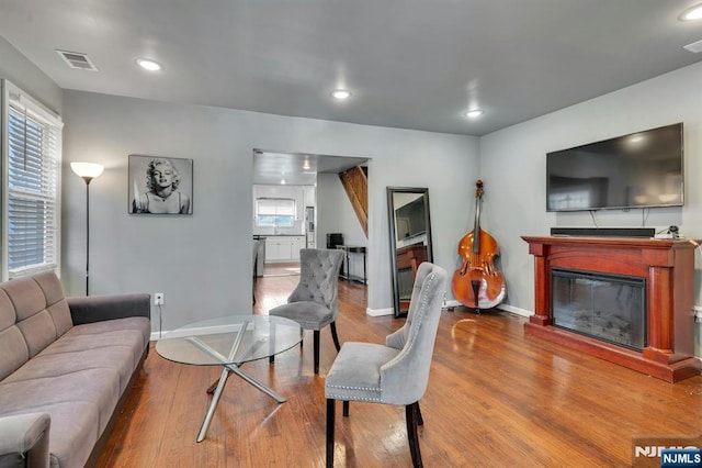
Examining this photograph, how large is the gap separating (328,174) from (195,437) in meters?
6.27

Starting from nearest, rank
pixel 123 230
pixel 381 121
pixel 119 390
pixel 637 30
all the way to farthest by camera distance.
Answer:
1. pixel 119 390
2. pixel 637 30
3. pixel 123 230
4. pixel 381 121

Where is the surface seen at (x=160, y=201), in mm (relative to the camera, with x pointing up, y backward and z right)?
(336, -3646, -1975)

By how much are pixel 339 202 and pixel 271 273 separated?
8.38ft

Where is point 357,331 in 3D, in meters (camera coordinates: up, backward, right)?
(-1.11, -4.01, 0.07)

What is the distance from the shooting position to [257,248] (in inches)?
300

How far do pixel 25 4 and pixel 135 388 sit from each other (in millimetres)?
2538

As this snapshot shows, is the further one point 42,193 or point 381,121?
point 381,121

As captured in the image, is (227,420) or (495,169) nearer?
(227,420)

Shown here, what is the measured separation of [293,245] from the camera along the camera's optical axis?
11031 millimetres

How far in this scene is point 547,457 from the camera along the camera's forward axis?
5.94 ft

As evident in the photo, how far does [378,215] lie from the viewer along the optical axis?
15.3 ft

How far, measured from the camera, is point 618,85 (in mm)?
3285

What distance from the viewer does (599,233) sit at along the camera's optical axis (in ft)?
11.6

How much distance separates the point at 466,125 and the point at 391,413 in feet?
12.1

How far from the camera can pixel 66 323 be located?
2.53 metres

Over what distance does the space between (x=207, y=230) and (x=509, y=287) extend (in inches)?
153

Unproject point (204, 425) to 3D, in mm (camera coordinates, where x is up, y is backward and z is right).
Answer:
(-1094, -2008, -837)

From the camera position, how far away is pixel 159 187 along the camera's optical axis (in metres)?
3.64

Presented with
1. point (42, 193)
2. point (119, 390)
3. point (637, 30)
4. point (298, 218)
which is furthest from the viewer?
point (298, 218)

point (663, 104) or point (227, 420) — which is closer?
point (227, 420)

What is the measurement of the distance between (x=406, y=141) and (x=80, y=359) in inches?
163

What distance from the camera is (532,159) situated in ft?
14.3
